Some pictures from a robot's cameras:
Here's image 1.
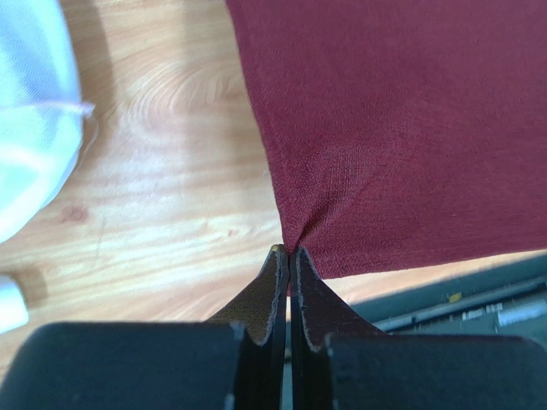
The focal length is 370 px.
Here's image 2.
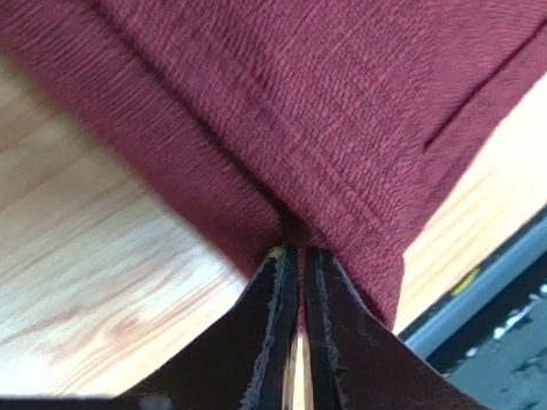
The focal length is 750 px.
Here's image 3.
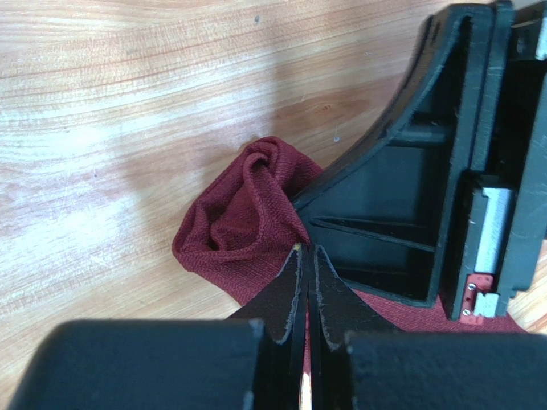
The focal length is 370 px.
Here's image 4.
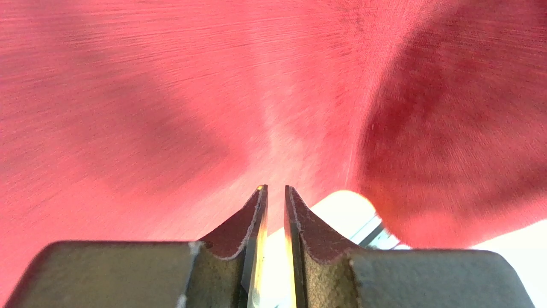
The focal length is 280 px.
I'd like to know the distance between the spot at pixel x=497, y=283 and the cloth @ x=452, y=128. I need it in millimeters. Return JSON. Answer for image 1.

{"value_mm": 166}

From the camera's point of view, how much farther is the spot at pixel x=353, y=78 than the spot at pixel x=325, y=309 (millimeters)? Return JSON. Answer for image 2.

{"value_mm": 48}

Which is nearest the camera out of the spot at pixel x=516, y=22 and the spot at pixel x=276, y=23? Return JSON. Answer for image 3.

{"value": "spot at pixel x=516, y=22"}

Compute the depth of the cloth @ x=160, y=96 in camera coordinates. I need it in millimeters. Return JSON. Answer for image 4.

{"value_mm": 107}

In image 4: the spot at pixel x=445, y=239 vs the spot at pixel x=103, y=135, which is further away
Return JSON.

{"value": "spot at pixel x=445, y=239"}

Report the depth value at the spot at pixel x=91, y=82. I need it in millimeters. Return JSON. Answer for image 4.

{"value_mm": 91}

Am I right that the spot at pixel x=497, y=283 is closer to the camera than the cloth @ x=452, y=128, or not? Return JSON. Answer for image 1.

{"value": false}

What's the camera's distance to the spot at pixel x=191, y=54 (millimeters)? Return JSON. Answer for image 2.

{"value_mm": 131}

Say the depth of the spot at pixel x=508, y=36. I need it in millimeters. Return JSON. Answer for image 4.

{"value_mm": 143}

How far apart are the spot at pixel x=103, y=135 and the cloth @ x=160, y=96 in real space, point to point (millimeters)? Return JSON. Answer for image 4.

{"value_mm": 25}

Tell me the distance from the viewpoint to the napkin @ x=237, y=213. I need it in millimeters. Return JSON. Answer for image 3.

{"value_mm": 158}

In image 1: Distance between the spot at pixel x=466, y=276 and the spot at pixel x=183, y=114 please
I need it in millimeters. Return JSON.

{"value_mm": 262}

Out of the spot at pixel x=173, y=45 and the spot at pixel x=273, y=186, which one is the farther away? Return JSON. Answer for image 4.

{"value": "spot at pixel x=273, y=186"}

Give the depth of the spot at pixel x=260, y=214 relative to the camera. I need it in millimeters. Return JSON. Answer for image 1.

{"value_mm": 265}

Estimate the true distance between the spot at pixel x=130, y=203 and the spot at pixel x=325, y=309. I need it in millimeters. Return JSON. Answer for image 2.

{"value_mm": 50}

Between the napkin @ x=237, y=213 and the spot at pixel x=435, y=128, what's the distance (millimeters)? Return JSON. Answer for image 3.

{"value_mm": 84}

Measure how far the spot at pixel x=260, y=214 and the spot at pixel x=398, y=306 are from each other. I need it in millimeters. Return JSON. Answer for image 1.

{"value_mm": 144}

